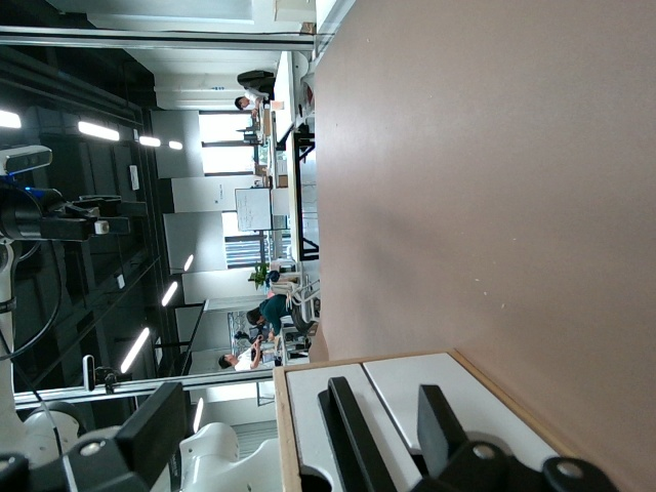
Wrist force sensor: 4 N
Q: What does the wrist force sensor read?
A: The wrist force sensor reads 4 N.
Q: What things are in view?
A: Robot arm parts, brown surface, people, desks, whiteboard, plant, ceiling lights
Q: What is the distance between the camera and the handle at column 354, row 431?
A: 25.7 centimeters
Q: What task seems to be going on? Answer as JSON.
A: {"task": "unclear", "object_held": null}
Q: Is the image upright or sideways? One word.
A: Sideways
